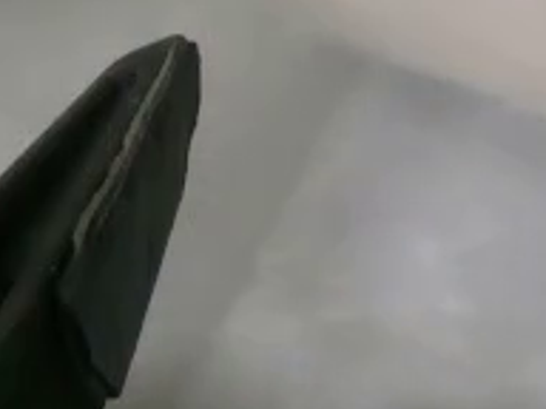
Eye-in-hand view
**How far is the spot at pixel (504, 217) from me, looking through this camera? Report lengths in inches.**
34.4 inches

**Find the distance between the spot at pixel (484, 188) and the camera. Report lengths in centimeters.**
89.4 centimeters

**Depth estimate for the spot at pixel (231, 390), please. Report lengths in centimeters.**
99.7 centimeters

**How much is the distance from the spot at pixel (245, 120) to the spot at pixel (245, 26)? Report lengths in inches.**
3.9 inches

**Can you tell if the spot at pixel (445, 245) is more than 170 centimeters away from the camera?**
No

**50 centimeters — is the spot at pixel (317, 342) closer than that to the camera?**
No

